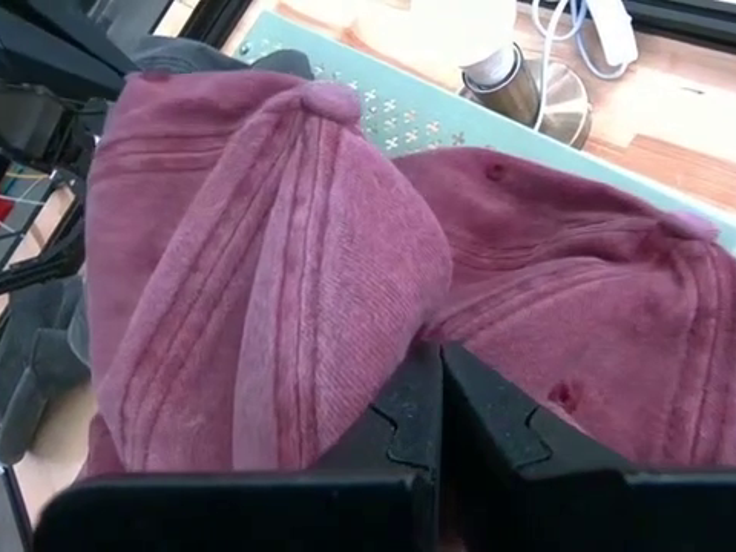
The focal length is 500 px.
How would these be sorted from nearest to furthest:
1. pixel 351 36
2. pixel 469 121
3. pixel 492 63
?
1. pixel 469 121
2. pixel 492 63
3. pixel 351 36

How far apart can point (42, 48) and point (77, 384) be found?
52.1 cm

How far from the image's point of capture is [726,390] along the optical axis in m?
0.11

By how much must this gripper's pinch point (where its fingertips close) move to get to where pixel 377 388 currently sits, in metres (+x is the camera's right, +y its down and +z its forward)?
(-0.015, 0.003, -0.012)

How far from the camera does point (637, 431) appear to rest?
111 mm

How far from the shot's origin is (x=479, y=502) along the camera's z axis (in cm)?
7.3

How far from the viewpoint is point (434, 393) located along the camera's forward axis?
7.8cm

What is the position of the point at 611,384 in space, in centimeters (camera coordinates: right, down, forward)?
(5.8, 2.6, 11.5)

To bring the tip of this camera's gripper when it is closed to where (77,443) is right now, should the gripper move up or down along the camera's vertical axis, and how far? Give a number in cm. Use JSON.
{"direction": "down", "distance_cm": 16.9}

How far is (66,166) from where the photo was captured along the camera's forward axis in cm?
62.2

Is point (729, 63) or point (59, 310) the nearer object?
point (729, 63)

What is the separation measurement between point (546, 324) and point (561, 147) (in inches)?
4.21

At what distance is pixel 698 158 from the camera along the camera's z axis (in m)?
0.30

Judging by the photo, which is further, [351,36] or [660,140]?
[351,36]

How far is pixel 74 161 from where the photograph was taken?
62.5 centimetres

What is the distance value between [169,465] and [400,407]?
6.2 cm

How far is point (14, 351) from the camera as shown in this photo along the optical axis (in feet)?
2.07

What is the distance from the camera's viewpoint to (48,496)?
0.57 meters

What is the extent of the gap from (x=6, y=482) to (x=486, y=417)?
758mm

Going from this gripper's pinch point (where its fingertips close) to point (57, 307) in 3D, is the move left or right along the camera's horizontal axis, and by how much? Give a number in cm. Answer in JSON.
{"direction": "left", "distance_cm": 40.1}

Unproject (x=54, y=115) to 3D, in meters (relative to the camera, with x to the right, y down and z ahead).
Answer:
(-0.350, -0.179, 0.573)

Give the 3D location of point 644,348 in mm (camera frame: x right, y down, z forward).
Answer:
(68, 18, 117)

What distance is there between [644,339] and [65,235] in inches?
29.43

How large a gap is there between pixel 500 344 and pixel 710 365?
0.169 ft

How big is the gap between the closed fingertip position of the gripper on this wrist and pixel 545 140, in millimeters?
130

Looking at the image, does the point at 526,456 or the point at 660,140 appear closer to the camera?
the point at 526,456

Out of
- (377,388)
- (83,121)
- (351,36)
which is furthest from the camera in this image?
(83,121)
